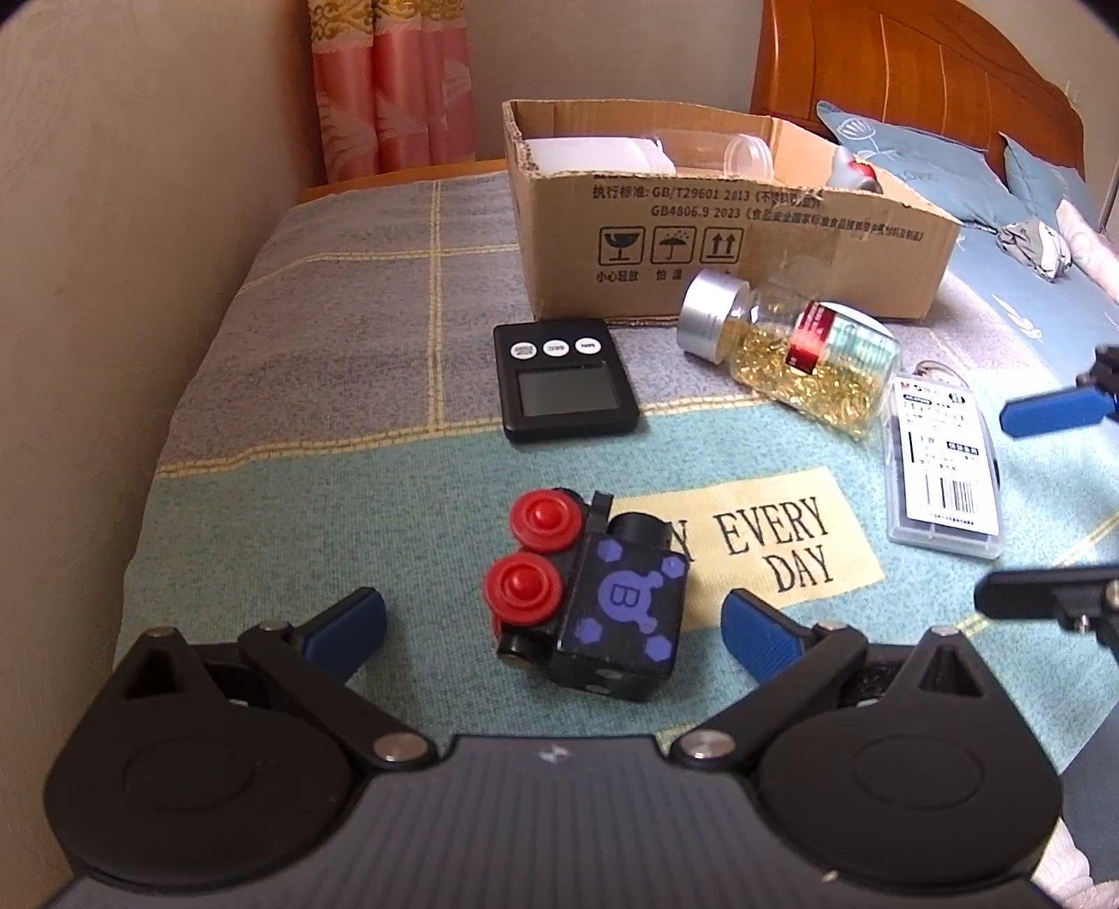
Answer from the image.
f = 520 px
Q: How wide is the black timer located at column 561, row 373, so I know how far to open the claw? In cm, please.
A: Around 5.3 centimetres.
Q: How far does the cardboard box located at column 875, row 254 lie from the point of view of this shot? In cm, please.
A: Around 22.5 centimetres.
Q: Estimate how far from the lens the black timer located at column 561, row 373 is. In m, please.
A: Around 0.214 metres.
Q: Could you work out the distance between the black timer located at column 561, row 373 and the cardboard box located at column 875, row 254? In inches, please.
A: Around 7.4 inches.
